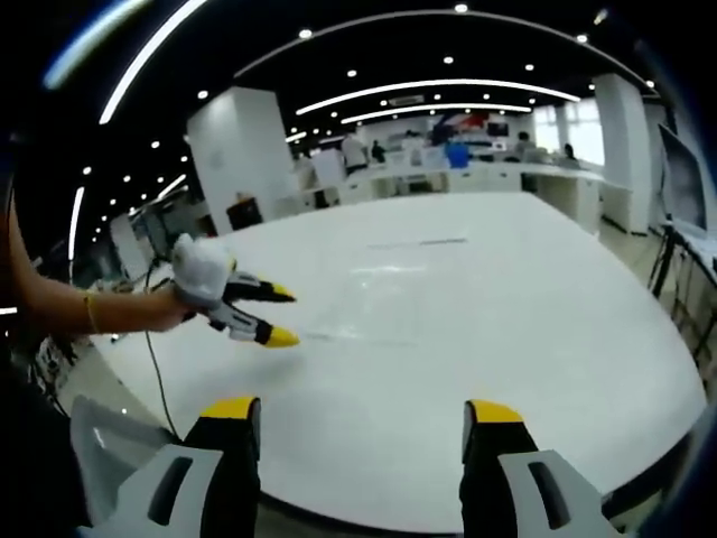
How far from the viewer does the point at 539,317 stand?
0.282 m

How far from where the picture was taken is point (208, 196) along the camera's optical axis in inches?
84.27

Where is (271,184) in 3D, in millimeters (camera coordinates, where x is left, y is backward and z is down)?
(980, -2348, -1132)

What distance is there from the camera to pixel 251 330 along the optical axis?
275mm

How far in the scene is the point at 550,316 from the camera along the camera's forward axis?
0.275 m

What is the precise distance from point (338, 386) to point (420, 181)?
4163 millimetres

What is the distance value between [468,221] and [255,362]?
68.5 centimetres

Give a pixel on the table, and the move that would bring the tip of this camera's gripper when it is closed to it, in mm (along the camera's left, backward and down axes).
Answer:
[538,336], offset (-236, -128, 15)

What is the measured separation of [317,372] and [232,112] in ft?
8.688

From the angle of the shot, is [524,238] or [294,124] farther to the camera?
[294,124]

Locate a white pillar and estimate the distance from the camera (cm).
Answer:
[241, 146], 187.0 cm

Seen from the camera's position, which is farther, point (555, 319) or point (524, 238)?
point (524, 238)

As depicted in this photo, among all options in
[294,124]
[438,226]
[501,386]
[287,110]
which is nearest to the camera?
[501,386]

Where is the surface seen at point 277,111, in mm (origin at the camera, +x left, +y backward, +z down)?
(1031, -2251, -2187)

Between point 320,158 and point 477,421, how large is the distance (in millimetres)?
2527

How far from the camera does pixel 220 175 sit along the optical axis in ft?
6.661

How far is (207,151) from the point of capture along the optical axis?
1.876 meters

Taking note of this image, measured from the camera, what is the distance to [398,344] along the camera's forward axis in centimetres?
31.8

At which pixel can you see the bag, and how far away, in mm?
[387,287], 448 mm

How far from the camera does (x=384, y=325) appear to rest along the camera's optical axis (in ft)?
1.174
